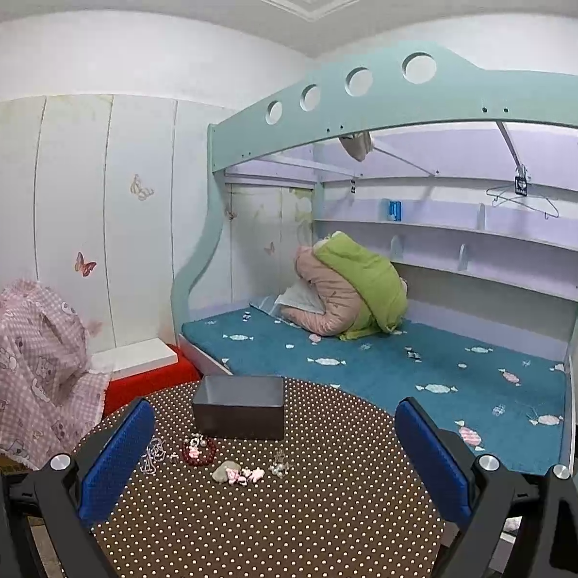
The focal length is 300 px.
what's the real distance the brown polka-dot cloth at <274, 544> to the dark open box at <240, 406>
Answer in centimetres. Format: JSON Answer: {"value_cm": 21.3}
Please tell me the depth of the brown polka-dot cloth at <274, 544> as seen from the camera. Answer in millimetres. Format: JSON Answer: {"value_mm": 267}
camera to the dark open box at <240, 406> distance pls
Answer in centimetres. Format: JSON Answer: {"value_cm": 43.4}
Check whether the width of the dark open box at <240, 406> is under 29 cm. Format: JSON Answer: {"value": true}
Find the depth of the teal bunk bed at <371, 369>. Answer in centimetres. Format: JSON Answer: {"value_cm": 124.9}
